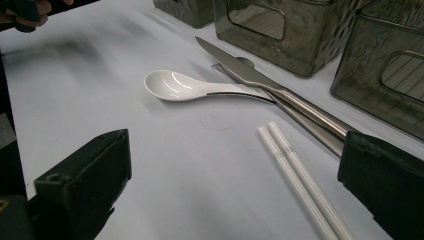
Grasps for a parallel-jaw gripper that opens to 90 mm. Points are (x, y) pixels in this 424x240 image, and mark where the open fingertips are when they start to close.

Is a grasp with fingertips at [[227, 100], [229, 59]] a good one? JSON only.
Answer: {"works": true}

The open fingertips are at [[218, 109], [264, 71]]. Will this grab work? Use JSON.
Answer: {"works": true}

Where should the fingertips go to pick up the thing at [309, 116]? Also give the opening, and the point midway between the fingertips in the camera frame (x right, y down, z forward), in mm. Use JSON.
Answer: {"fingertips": [[209, 109], [263, 71]], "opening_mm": 76, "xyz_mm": [27, -31, 218]}

